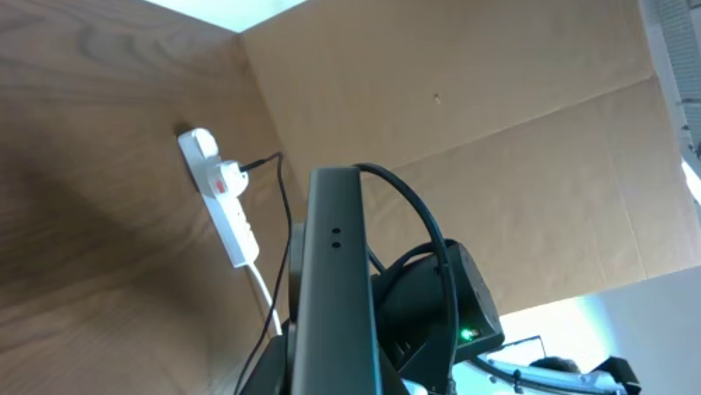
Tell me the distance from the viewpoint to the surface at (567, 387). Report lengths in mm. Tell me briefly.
Looks like 373mm.
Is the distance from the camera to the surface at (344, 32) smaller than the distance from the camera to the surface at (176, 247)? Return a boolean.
false
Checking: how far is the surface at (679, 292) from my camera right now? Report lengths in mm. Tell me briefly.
Approximately 3392mm.
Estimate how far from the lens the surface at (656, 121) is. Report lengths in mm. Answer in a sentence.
It's 904mm away.
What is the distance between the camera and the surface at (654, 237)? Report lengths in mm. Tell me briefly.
Roughly 957mm.
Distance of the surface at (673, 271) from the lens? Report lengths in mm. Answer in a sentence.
I'd estimate 965mm.
